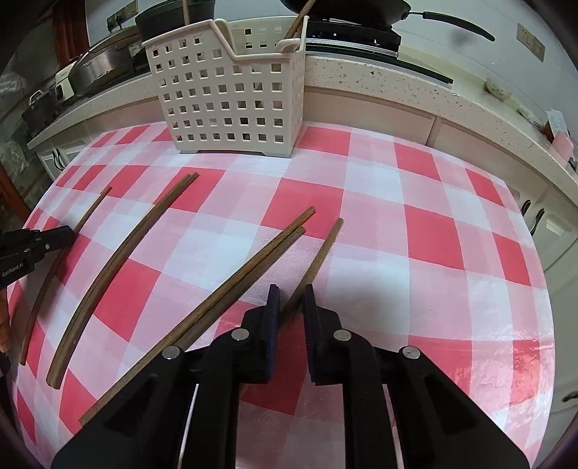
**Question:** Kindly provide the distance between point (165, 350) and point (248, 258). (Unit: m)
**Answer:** roughly 0.090 meters

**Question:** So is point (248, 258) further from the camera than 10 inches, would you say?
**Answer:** no

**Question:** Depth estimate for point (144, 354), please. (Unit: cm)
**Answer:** About 10.4 centimeters from the camera.

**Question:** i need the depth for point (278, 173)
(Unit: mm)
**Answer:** That's 201 millimeters.

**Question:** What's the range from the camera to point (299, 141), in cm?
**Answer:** Depth: 23.8 centimeters.

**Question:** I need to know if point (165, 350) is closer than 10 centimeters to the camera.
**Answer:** yes

